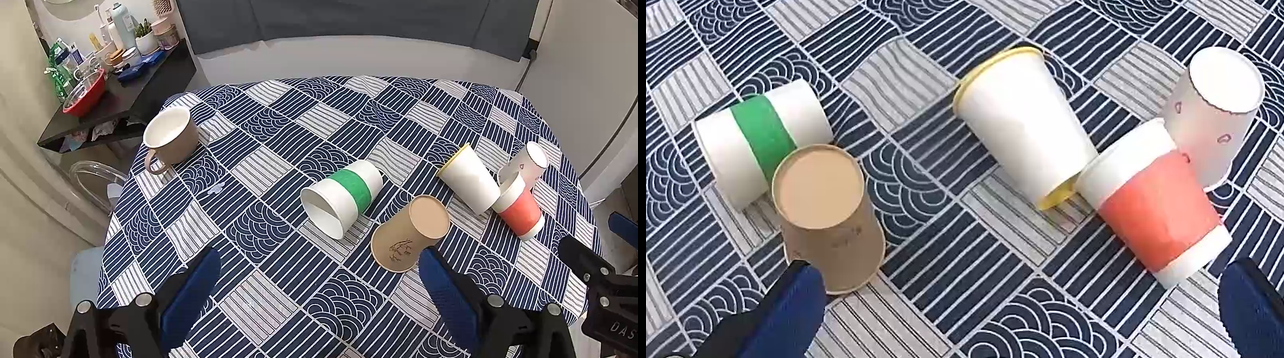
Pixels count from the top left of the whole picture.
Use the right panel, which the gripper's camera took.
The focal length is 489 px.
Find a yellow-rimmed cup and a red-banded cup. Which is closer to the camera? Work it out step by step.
Yellow-rimmed cup: pixel (1024, 128), depth ≈ 30.1 cm
Red-banded cup: pixel (1155, 215), depth ≈ 27.0 cm
Comparison: 27.0 < 30.1
Closer: red-banded cup
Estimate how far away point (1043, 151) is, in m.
0.30
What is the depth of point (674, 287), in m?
0.28
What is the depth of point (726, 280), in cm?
28.8
